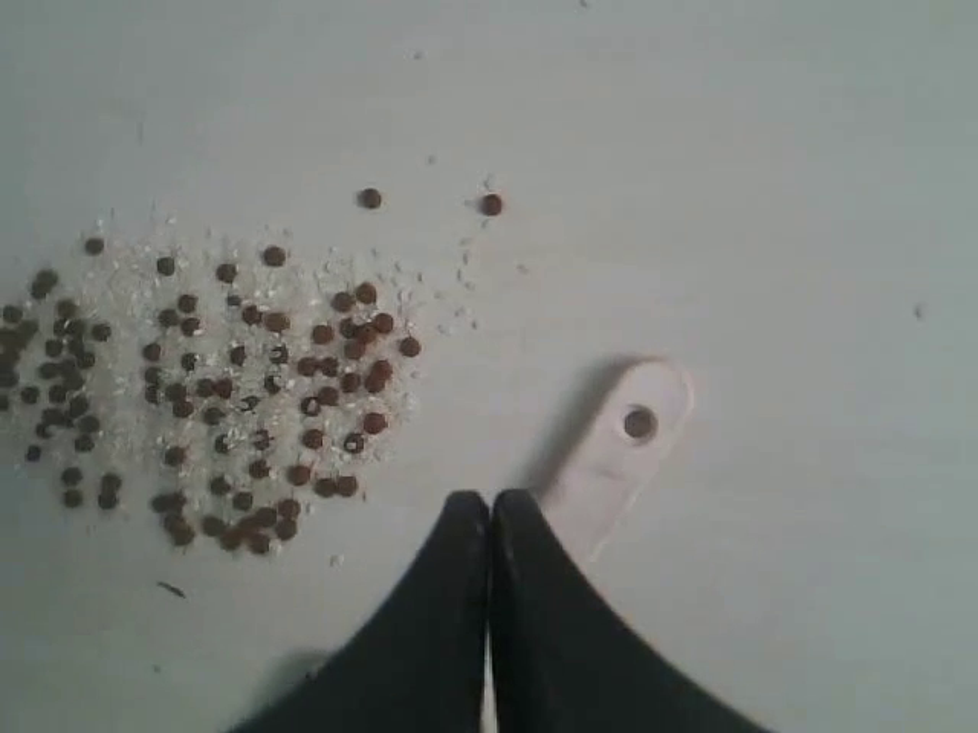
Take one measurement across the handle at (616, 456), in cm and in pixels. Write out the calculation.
Physical size ≈ 2.6 cm
Edge pixels: (583, 433), (648, 479)
Size in pixels = √((648 − 583)² + (479 − 433)²) = 80 px
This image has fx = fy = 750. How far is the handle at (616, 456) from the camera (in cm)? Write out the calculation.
Depth = focal length × physical size / size in pixels = 750 × 2.6 / 80 = 24.4 cm
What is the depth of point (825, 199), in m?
0.247
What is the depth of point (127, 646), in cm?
31.2
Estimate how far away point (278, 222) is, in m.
0.307
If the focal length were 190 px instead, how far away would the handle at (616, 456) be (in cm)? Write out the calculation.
Depth = focal length × physical size / size in pixels = 190 × 2.6 / 80 = 6.2 cm
